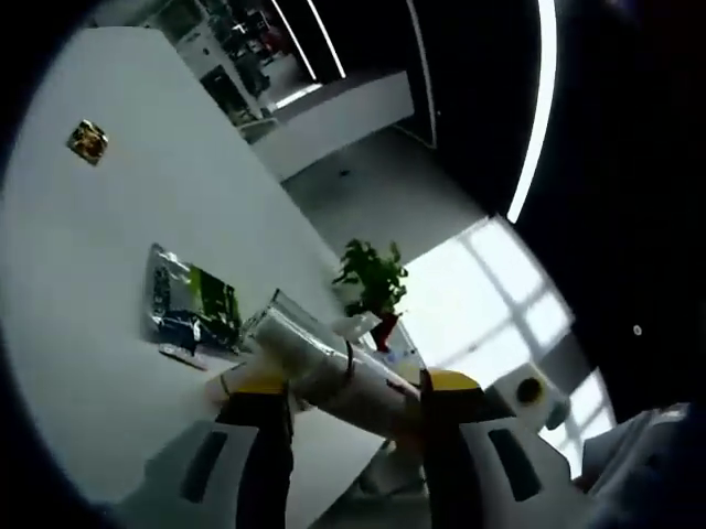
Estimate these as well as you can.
the point at (545,320)-to-point at (447,218) depth gap: 76 cm
the point at (514,375)-to-point at (337,219) depth gap: 289 cm
the point at (182,369)-to-point at (473,213) depth gap: 249 cm
the point at (447,218)–the point at (275,157) distance: 227 cm
camera-to-point at (275,157) distance: 256 cm
point-to-point distance the point at (473,213)–the point at (337,219): 179 cm
distance from the point at (514,375) to the point at (545,320): 270 cm
